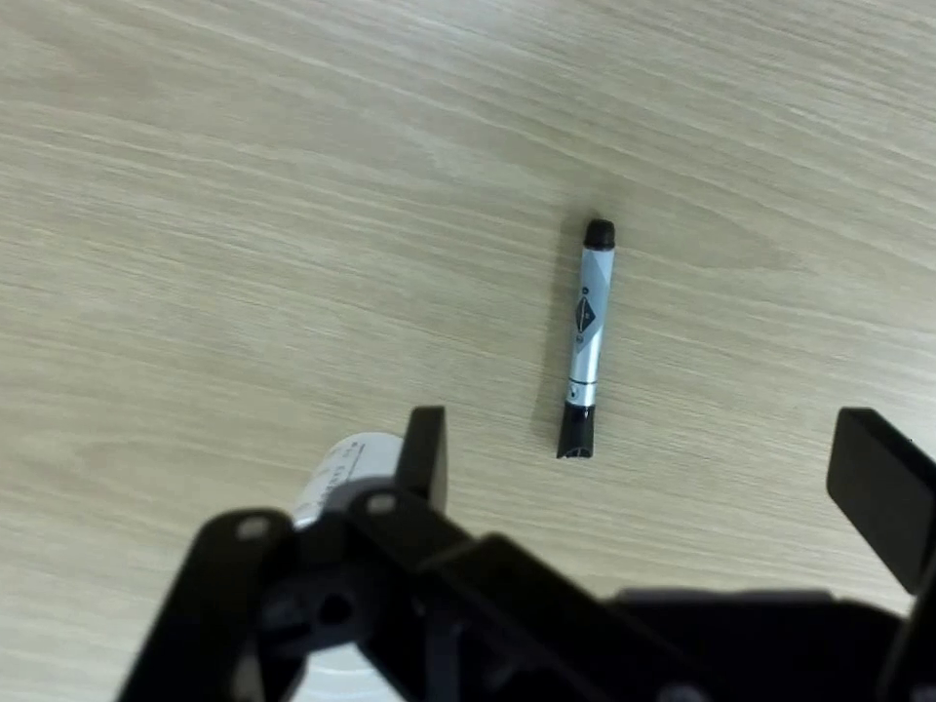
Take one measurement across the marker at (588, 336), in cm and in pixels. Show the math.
Physical span ≈ 13.1 cm
Endpoints: (574, 456), (602, 219)
Span in pixels = √((602 - 574)² + (456 - 219)²) = 239 px
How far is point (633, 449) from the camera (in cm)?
41.1
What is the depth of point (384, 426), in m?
0.40
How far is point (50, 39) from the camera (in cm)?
32.6
